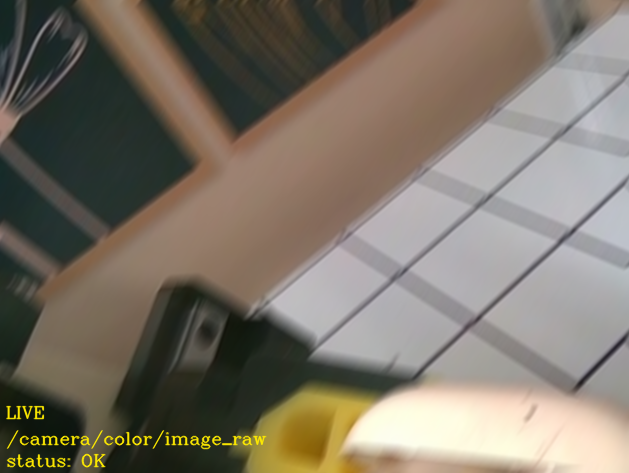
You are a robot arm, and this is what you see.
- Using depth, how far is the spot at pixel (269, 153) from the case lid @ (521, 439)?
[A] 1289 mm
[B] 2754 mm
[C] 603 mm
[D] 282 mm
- [C]
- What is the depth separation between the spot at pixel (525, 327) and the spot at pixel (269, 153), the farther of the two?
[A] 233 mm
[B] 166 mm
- [A]
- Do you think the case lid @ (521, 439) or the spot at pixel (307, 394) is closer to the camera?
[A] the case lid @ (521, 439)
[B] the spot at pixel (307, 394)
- [A]
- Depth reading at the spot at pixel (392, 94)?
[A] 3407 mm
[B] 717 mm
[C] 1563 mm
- [B]
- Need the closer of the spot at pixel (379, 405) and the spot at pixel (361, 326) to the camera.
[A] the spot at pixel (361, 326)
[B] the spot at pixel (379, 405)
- [B]
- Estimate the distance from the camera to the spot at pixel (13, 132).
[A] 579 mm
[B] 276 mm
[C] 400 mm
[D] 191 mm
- [A]
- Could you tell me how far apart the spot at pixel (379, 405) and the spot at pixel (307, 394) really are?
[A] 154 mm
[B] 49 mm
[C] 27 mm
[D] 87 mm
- [C]
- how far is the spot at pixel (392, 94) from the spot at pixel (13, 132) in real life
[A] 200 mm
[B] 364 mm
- [B]
